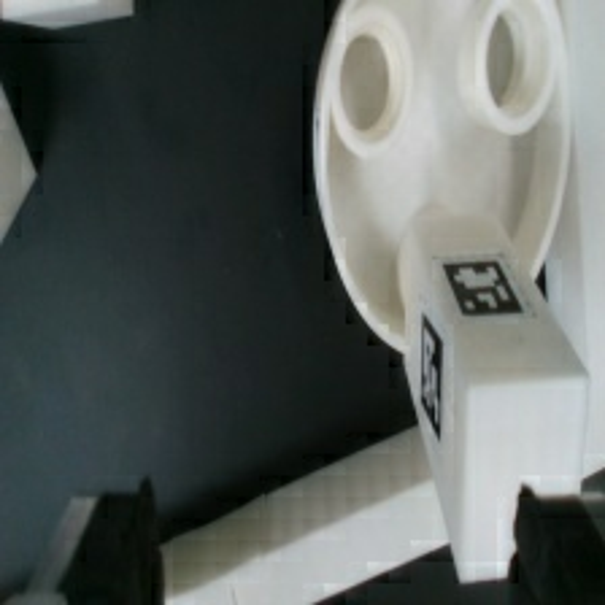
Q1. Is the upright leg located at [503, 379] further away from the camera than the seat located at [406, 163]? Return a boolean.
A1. false

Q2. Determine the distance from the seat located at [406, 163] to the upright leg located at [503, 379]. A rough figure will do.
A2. 88 mm

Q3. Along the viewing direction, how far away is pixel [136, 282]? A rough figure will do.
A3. 206 mm

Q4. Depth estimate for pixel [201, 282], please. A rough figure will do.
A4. 207 mm

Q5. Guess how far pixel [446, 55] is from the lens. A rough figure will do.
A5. 187 mm

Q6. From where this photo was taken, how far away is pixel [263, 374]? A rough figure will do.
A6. 215 mm

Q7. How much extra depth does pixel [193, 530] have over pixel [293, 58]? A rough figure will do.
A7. 31 mm

